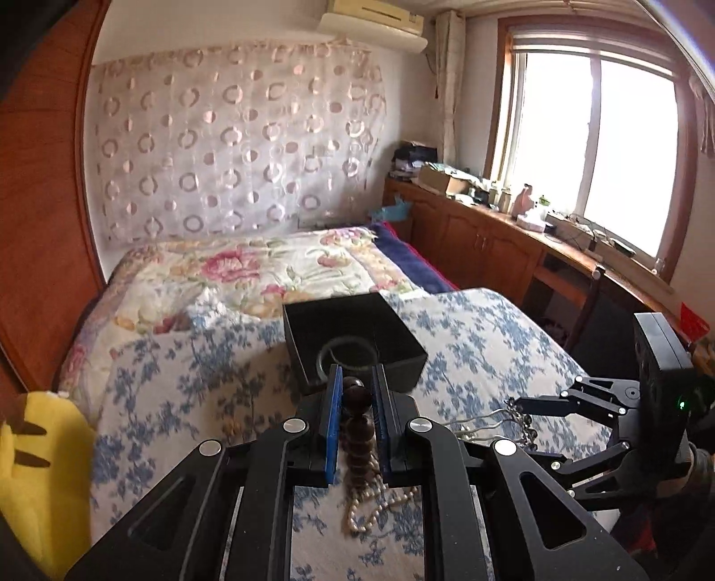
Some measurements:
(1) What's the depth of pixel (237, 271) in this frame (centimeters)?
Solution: 106.6
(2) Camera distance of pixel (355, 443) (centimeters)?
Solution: 11.2
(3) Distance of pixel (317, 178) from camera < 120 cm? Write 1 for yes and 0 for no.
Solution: 0
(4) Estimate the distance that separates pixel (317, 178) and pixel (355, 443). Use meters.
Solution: 2.166
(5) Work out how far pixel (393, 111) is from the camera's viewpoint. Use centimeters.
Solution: 188.5
